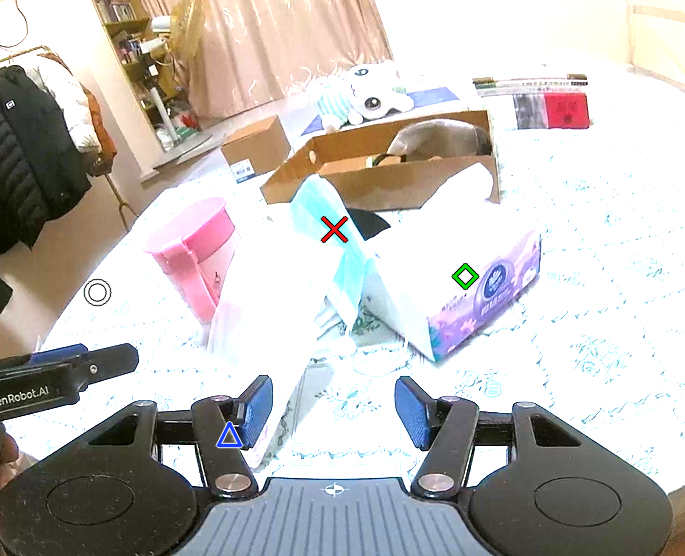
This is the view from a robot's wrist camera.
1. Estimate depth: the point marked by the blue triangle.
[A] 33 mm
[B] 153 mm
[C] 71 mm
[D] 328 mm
C
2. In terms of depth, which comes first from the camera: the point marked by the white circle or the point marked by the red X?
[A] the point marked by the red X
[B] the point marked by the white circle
A
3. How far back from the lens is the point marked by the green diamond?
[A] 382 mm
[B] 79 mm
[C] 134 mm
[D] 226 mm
D
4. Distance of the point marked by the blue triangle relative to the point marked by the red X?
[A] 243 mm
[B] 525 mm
A
